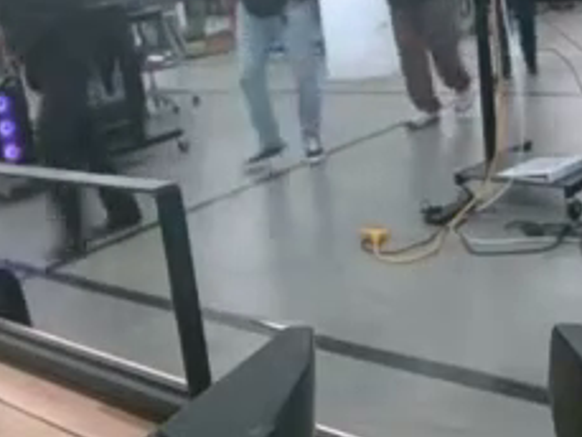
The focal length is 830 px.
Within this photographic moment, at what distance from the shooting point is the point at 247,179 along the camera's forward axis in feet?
14.115

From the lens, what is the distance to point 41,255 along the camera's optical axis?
3.640m

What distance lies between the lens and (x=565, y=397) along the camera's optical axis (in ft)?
0.333

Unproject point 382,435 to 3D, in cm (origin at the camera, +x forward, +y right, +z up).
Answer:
(198.5, 22.4, -52.5)

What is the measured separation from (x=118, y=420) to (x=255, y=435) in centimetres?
45.8

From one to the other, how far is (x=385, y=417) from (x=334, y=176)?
88.84 inches

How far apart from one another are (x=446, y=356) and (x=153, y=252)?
170.7 cm

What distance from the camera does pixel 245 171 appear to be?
4.369 meters

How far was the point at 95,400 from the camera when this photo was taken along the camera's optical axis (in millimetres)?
540

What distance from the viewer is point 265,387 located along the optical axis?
87mm

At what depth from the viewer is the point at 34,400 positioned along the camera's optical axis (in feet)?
1.813

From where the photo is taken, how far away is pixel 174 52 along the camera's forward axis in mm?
5262

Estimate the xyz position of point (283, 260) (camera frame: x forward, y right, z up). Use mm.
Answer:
(3196, -22, -161)

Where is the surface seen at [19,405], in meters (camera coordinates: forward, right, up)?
(0.458, -0.146, -0.101)

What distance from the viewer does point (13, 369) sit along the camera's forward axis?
605mm
